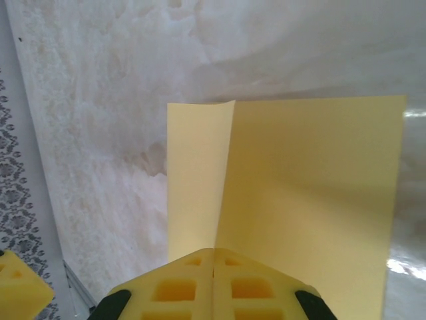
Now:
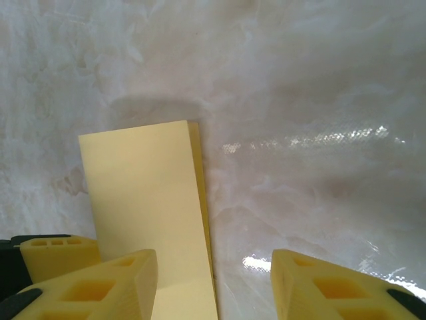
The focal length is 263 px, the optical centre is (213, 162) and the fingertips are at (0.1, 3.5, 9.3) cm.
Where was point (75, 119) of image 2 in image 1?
[160, 80]
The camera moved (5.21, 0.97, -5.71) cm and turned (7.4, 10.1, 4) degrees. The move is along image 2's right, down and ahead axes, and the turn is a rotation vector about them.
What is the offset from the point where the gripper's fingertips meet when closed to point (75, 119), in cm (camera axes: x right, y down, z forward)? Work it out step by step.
In image 1: (160, 80)
Lens distortion: small
With the camera's turn undone = (160, 80) rotated by (-7.4, -10.1, -4) degrees = (107, 118)
Parallax in x = 107 - 75 = 32 px
Pixels from centre = 107 - 213 = -106 px
Depth = (focal length · move right - pixels from centre · move ahead) / parallax = (263 · 5.21 - (-106) · (-5.71)) / 32 = (1370.23 - 605.26) / 32 = 764.97 / 32 = 23.9 cm
Right of the camera ≈ -12.7 cm
Down from the camera ≈ -4.0 cm
Offset = (right, down, depth) - fingertips = (-12.7, -4.0, 23.9) - (0.1, 3.5, 9.3) = (-12.8, -7.5, 14.6) cm
Would the fingertips close on that exact spot? no
